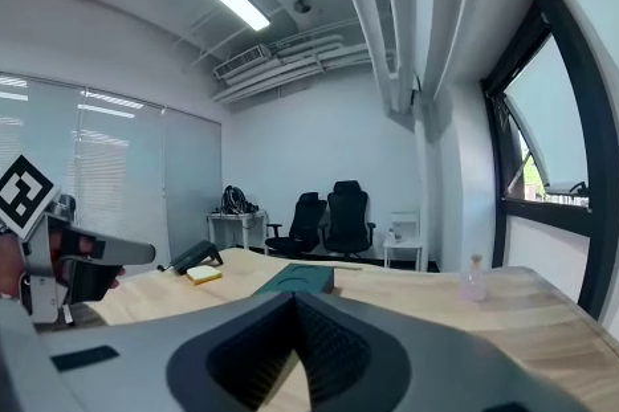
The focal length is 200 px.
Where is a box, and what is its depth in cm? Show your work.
Location: (298, 281)
Opposite edges: (271, 278), (333, 278)
Size in the image = 333 - 271 = 62 px
Physical size ≈ 17.3 cm
Depth = focal length · physical size / size in the image = 200 · 17.3 / 62 = 55.8 cm
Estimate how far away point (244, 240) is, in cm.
286.0
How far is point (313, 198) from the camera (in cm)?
276.6
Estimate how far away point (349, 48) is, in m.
2.151
